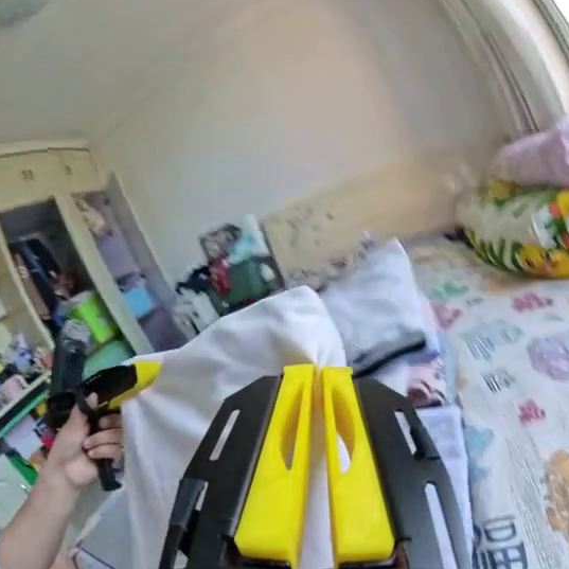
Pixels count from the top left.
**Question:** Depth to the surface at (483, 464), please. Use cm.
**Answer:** about 33.3 centimeters

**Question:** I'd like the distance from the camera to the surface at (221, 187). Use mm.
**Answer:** about 2855 millimeters

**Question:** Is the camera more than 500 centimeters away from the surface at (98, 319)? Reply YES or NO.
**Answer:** NO

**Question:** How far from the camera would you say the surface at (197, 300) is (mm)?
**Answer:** about 2695 millimeters

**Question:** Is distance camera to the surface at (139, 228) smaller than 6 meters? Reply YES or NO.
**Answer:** YES

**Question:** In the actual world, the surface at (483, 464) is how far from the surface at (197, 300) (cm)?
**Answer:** about 260.3 centimeters

